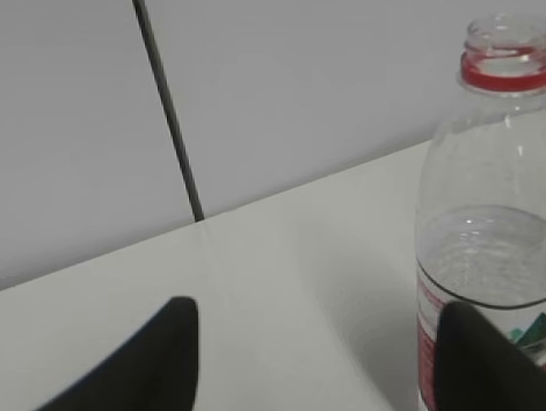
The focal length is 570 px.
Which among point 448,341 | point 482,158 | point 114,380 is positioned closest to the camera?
point 114,380

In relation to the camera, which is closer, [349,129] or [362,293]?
[362,293]

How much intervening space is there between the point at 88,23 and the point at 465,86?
29.0 cm

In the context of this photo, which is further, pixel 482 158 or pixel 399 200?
pixel 399 200

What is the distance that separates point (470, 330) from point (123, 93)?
36.8 centimetres

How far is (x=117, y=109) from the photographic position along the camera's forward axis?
428 mm

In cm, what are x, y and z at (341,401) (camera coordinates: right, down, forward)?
(3.9, 11.0, 32.9)

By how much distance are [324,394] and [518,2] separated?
0.40 meters

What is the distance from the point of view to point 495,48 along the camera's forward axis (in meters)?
0.17

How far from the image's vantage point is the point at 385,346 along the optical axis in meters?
0.35

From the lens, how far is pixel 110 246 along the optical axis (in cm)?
49.1

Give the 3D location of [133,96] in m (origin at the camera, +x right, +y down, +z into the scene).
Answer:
(-0.102, -0.080, 0.426)

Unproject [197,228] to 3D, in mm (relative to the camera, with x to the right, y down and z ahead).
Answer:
(-64, 19, 491)

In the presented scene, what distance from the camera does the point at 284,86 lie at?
0.47 meters

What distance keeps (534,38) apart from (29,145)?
357mm

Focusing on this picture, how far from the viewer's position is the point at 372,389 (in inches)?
13.05

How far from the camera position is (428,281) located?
228mm

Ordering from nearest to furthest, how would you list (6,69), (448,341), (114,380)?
(114,380) < (448,341) < (6,69)

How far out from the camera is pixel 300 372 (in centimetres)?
35.0

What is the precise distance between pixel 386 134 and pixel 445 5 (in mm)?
126

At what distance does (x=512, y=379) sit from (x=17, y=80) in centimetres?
38.9

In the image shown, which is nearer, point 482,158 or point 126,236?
point 482,158

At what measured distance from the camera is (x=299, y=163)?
1.678 feet
